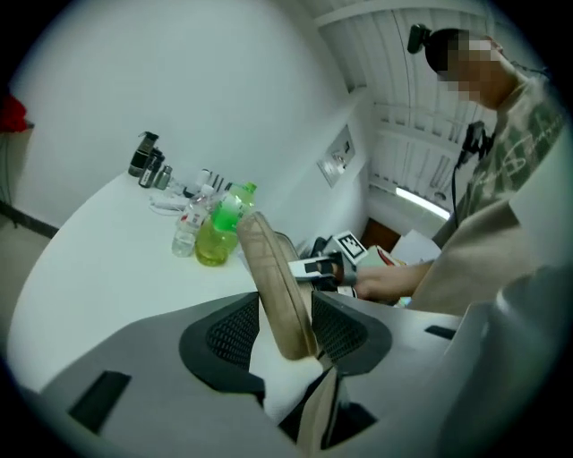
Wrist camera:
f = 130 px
* **point (341, 257)–point (352, 198) distance (centimeters):** 289.8
* **point (360, 177)–point (237, 265) distance (centimeters):** 288.6
* **point (208, 139)–point (332, 192) distance (centimeters):** 142.4
* **which farther point (360, 177) or point (341, 257):** point (360, 177)
* **point (251, 156) camera range (centimeters):** 100.1
* **camera range to point (332, 192) (centimeters):** 162.5
